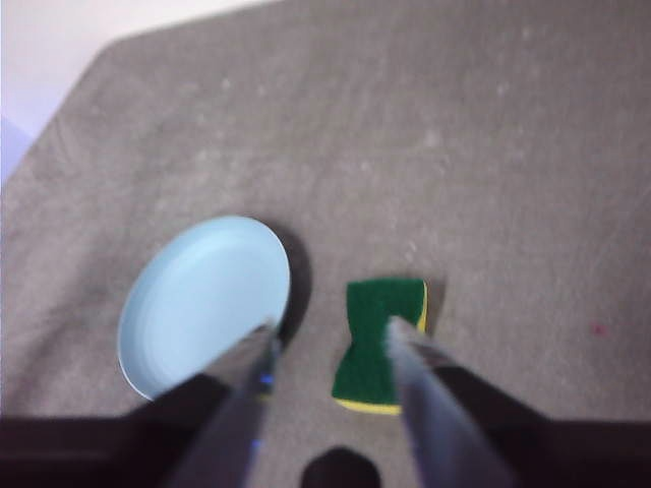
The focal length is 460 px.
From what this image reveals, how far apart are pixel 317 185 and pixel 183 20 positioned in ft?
1.884

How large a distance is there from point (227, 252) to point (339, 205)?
0.445ft

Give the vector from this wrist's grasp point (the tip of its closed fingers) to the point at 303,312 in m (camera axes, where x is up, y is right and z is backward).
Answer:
(-0.041, -0.028, -0.302)

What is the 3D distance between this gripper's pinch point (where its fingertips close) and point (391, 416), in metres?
0.251

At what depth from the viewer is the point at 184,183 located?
612mm

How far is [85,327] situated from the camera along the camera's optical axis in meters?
0.548

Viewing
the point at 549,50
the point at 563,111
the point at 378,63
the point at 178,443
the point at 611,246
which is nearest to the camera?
the point at 178,443

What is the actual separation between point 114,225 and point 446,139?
1.477 feet

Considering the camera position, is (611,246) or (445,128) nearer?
(611,246)

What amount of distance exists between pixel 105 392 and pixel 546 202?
0.472 meters

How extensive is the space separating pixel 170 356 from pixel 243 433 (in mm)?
404

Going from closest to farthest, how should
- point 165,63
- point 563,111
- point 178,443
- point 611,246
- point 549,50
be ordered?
point 178,443
point 611,246
point 563,111
point 549,50
point 165,63

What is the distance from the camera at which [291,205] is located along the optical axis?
0.513m

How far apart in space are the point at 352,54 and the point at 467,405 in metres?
0.588

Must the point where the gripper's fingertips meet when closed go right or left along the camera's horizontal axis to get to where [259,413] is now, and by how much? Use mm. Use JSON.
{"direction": "left", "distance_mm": 18}

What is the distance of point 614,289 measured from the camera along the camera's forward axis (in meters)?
0.336

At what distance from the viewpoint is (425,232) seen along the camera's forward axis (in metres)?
0.425

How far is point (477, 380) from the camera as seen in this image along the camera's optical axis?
0.313 ft

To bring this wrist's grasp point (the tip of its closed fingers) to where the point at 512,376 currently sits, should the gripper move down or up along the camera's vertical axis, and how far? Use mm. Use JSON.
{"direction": "down", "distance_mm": 72}

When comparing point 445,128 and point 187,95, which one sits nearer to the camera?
point 445,128

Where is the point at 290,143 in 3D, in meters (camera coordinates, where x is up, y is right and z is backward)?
(0.122, -0.053, -0.565)

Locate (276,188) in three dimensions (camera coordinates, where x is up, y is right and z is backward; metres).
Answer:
(0.063, -0.067, -0.536)

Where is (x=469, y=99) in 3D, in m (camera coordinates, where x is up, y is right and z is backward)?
(0.151, 0.142, -0.482)

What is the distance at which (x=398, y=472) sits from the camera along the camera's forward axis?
335mm

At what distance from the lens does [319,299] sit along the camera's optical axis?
17.16 inches

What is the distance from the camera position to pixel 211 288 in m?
0.493
